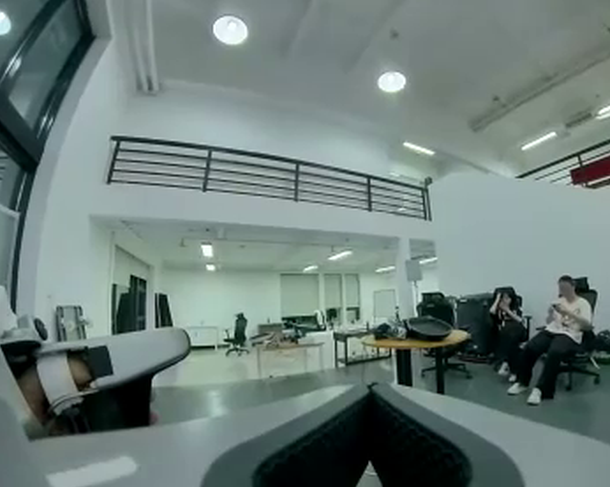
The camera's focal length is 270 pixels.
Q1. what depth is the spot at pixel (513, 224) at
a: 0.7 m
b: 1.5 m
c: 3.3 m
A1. c

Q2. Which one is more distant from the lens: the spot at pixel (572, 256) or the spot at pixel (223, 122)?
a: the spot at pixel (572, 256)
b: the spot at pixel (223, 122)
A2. b

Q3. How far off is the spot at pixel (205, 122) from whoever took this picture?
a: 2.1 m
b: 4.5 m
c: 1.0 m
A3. b

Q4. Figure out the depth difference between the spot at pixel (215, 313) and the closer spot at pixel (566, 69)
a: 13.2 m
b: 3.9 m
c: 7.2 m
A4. b

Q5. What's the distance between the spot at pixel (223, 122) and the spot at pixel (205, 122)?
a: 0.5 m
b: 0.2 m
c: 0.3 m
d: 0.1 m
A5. c

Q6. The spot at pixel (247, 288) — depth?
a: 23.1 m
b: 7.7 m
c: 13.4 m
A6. b

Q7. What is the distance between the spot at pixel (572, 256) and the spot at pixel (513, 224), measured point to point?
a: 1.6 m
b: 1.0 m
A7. b

